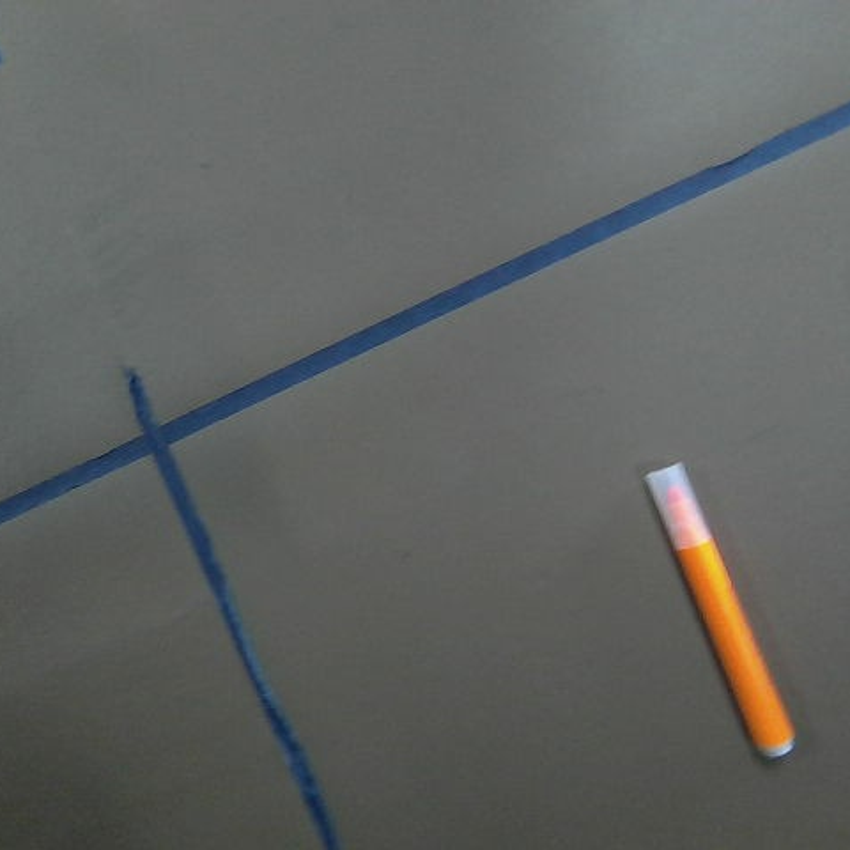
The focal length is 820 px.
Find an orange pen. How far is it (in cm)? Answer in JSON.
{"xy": [703, 567], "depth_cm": 36.3}
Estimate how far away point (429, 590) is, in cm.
38.2
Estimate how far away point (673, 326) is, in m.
0.375
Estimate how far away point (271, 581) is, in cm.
39.0
